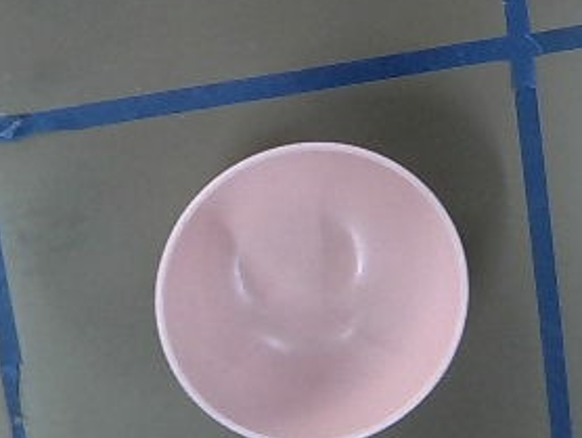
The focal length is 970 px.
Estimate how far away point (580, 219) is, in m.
0.40
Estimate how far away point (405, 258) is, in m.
0.37
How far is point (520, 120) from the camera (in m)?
0.39
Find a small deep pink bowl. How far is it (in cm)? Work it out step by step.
Pixel: (312, 279)
Edges: (155, 295), (467, 295)
Size in pixels = 467 - 155 = 312 px
True size ≈ 11.6 cm
Distance = focal length * true size / size in pixels = 970 * 11.6 / 312 = 36.1 cm
